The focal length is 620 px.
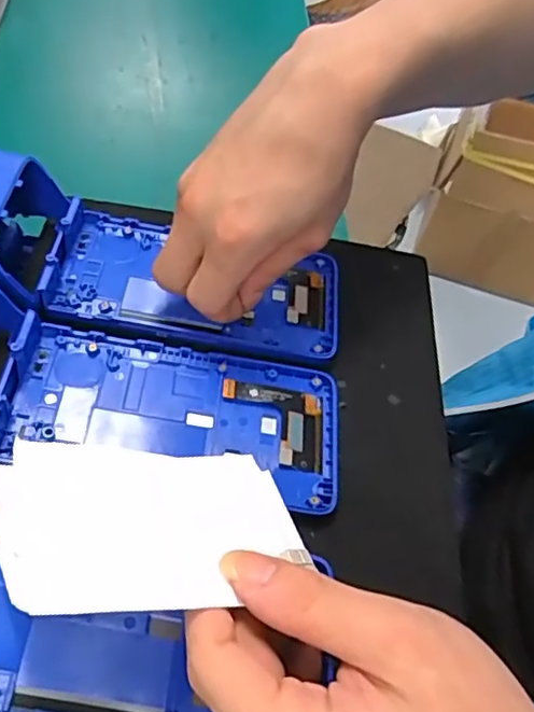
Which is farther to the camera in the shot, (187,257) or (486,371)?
(486,371)

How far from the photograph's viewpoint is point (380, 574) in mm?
288

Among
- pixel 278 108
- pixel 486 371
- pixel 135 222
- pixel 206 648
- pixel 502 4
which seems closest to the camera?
pixel 206 648

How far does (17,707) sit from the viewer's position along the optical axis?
0.228 m

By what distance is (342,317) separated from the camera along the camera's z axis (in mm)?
377

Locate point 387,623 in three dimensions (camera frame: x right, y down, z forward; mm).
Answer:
(36, 83, 202)

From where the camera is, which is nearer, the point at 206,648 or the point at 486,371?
the point at 206,648

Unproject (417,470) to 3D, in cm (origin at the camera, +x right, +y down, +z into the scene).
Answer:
(7.4, 5.8, 32.9)

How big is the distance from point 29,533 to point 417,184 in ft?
2.445

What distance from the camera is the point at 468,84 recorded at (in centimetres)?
35.1

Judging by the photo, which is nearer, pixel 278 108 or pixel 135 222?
pixel 278 108

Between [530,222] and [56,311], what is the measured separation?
124.7 cm

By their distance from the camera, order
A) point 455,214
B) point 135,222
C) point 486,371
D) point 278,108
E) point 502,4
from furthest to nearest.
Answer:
point 455,214
point 486,371
point 135,222
point 502,4
point 278,108

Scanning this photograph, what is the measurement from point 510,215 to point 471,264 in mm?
137

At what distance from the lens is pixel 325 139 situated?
0.940ft

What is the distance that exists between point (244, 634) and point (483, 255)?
135.1 centimetres

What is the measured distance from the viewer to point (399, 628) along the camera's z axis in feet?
0.660

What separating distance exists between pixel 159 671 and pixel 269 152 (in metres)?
0.227

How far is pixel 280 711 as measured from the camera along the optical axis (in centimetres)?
18.1

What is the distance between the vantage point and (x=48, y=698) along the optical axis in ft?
0.766

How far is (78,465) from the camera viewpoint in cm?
21.3

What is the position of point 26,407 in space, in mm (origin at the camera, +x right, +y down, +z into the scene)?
(-120, 25, 297)

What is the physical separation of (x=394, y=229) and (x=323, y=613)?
0.697 meters
